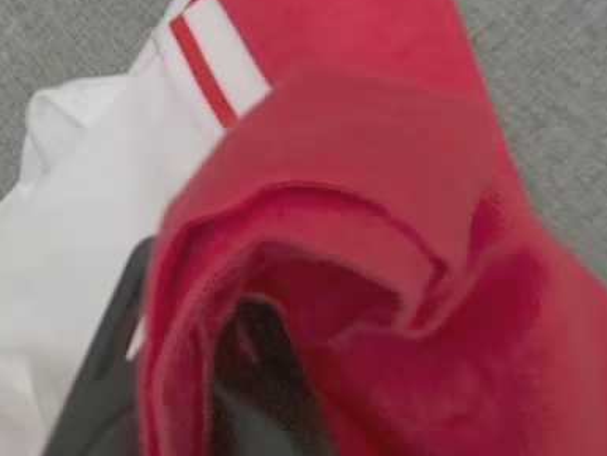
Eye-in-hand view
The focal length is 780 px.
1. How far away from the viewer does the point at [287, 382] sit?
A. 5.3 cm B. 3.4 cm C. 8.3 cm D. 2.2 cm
C. 8.3 cm
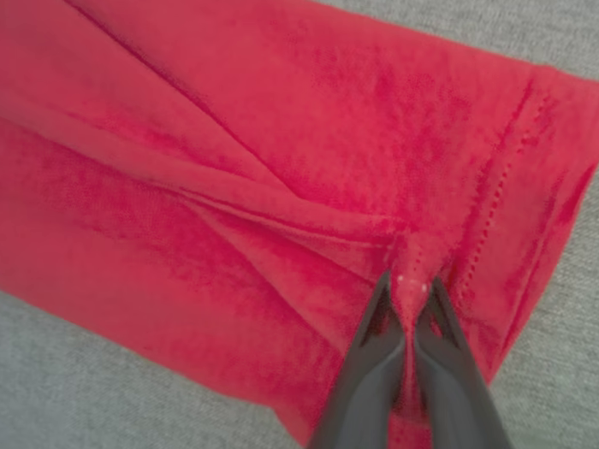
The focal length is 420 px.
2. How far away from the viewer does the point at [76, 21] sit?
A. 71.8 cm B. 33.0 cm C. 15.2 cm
C. 15.2 cm
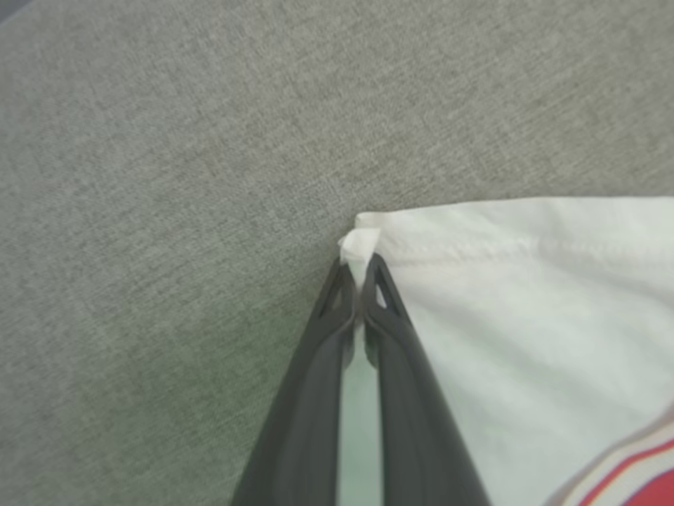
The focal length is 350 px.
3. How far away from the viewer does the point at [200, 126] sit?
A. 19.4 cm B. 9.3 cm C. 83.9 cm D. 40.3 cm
B. 9.3 cm
